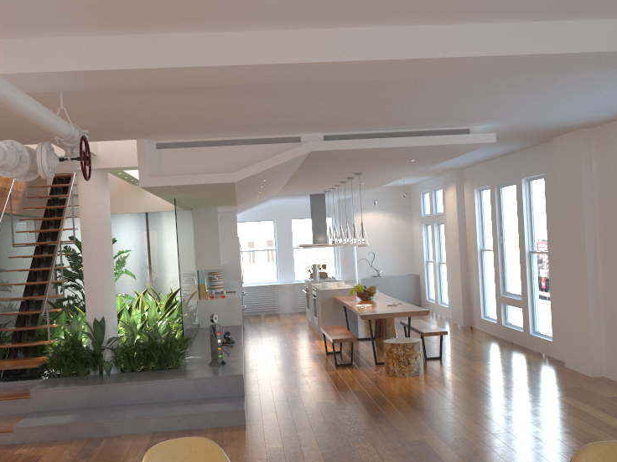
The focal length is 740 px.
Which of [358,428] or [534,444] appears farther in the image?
[358,428]

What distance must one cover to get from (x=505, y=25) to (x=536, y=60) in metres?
0.32

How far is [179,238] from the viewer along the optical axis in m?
9.11

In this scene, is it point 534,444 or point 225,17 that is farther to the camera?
point 534,444

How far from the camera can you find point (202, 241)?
11732 millimetres

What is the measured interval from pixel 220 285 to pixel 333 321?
246 centimetres

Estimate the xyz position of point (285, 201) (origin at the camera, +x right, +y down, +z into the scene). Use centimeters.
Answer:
(-51, -66, 1656)

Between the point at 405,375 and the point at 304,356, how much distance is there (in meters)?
2.30

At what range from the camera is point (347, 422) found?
675 cm

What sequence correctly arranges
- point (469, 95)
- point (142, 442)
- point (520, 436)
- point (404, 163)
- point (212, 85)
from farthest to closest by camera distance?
point (404, 163)
point (142, 442)
point (520, 436)
point (469, 95)
point (212, 85)

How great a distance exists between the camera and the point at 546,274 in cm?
965

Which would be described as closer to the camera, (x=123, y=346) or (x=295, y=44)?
(x=295, y=44)

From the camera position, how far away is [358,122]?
21.8 ft

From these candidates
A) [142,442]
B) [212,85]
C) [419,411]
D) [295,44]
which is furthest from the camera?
[419,411]

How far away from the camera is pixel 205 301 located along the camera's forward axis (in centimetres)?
1173

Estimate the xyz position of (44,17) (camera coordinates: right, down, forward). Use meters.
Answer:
(-1.22, -0.98, 3.45)

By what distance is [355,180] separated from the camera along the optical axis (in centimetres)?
1130

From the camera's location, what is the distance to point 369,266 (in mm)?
16566

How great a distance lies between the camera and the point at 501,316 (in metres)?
11.2

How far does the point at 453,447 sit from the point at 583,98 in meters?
2.99

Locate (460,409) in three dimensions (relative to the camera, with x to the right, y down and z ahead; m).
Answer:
(1.44, 1.69, 6.97)

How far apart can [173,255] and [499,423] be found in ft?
23.7

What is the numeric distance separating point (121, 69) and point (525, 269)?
7.58 metres
